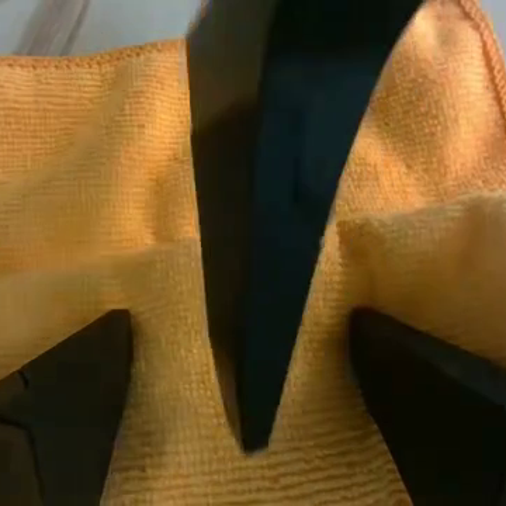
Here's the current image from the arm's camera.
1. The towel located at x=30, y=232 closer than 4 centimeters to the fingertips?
no
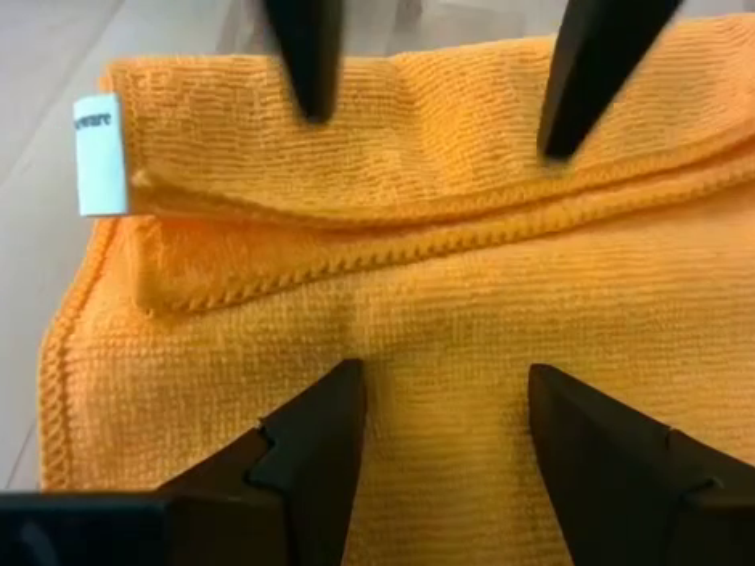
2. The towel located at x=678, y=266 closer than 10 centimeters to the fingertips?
yes
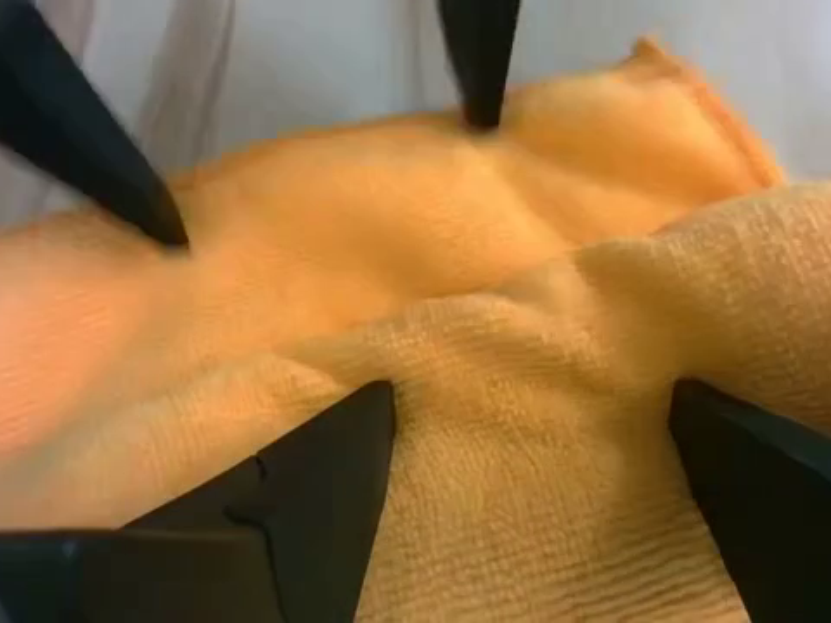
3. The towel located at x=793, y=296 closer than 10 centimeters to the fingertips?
yes
